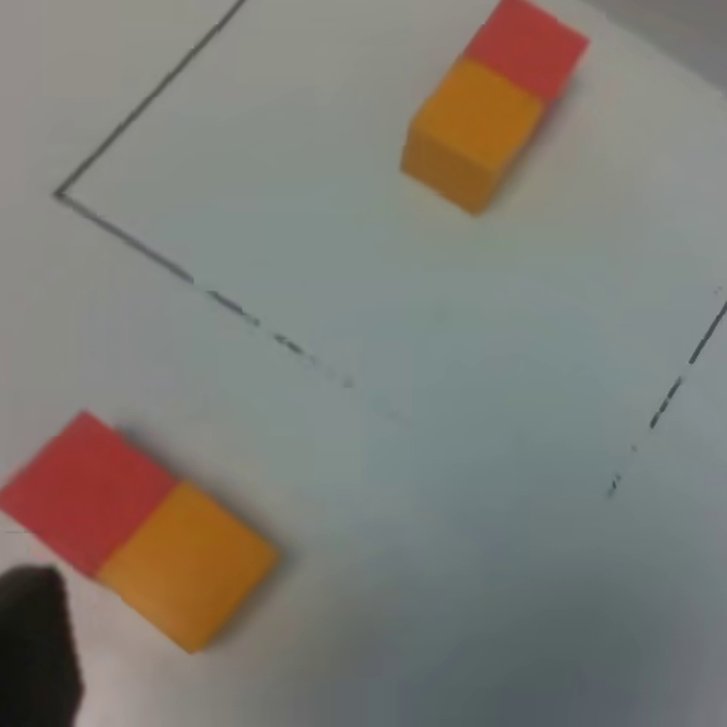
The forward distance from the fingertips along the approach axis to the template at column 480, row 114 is 0.28 m.
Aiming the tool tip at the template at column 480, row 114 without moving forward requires 0.03 m to the right and 0.03 m up.
